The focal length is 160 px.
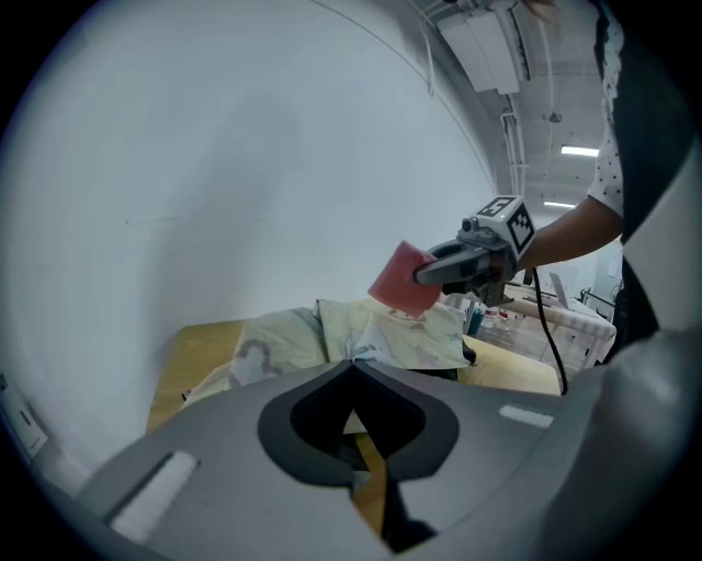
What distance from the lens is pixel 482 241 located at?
0.20 m

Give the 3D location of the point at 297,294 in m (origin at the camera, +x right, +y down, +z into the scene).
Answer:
(-0.160, 0.043, 0.470)

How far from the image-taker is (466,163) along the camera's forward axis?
3.745 feet

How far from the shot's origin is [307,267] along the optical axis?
47.3cm

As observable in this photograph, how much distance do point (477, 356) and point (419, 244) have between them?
0.64 m

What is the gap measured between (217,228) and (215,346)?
260 millimetres

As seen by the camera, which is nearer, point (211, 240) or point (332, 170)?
point (211, 240)

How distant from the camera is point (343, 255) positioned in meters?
0.54

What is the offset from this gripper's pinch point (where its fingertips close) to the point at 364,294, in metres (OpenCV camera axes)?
(0.040, 0.004, 0.529)

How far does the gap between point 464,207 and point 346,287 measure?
131.8 centimetres

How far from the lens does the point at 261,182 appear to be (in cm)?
34.5

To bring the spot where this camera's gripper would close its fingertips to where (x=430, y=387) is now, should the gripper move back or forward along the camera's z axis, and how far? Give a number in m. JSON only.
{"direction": "back", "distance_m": 0.044}

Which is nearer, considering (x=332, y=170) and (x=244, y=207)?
(x=244, y=207)

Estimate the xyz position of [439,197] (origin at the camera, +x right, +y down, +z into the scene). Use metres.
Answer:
(0.532, -0.502, 0.882)

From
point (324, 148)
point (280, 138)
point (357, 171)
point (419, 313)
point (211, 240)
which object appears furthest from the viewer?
point (357, 171)

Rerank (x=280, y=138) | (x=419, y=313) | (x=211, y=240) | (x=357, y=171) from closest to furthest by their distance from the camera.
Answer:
(x=419, y=313) < (x=211, y=240) < (x=280, y=138) < (x=357, y=171)

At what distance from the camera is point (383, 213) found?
0.62 meters

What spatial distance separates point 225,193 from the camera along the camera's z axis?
11.81 inches

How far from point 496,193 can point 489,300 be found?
3.47 metres

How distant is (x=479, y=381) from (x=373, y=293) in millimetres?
254

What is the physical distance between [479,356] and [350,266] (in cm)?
45.4

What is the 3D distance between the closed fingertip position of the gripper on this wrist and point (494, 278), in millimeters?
227

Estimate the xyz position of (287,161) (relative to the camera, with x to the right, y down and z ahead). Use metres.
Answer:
(-0.172, -0.317, 0.370)

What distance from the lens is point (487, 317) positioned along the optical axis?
2159 millimetres

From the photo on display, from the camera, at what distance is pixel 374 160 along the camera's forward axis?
21.35 inches

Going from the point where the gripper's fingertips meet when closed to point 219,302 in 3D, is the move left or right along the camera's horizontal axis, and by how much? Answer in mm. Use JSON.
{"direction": "left", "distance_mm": 334}

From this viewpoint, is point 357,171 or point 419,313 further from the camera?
point 357,171
